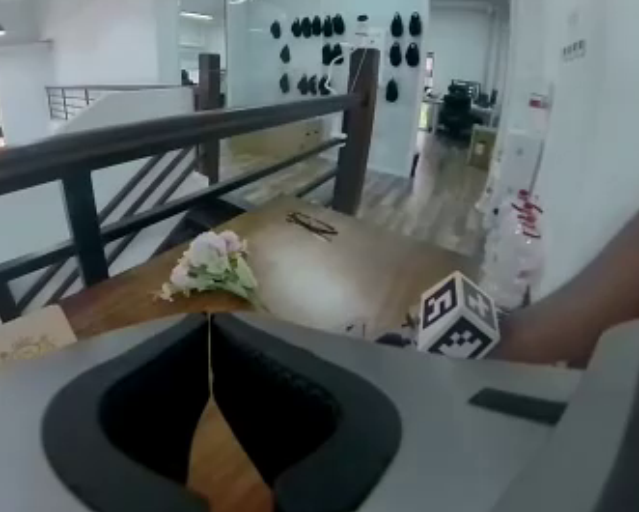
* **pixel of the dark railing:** column 66, row 163
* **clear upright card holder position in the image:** no clear upright card holder in view
